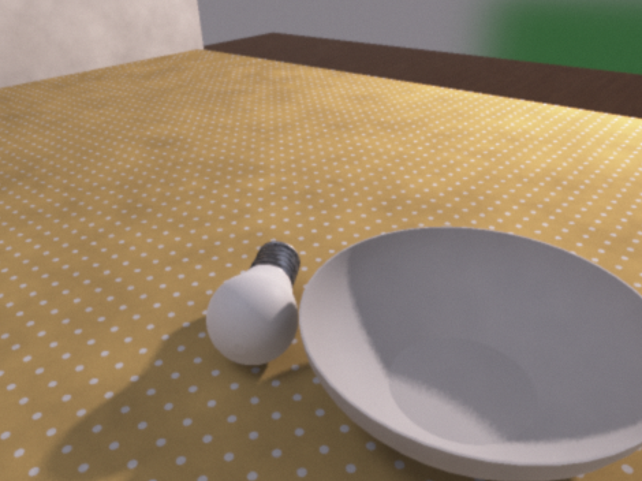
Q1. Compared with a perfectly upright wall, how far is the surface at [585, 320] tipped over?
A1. 42°.

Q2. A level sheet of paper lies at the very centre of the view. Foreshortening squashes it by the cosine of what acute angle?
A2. 60°.

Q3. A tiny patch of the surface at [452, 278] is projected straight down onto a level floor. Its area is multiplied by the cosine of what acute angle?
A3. 45°.

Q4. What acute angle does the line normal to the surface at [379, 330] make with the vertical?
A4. 35°.

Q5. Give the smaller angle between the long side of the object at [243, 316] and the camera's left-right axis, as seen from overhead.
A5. 80°.

